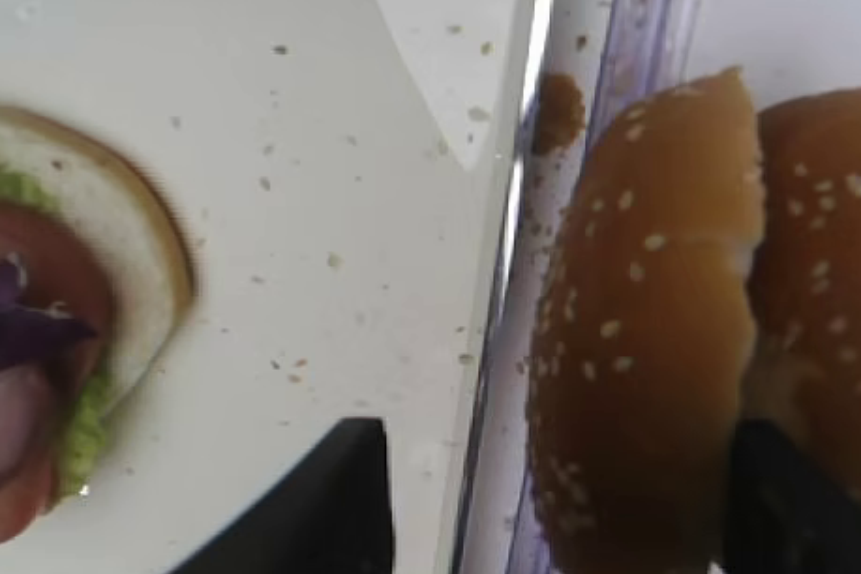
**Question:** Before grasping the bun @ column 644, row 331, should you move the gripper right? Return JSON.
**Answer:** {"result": true}

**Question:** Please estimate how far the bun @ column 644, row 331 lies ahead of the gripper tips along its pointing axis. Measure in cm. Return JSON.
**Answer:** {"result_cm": 0.6}

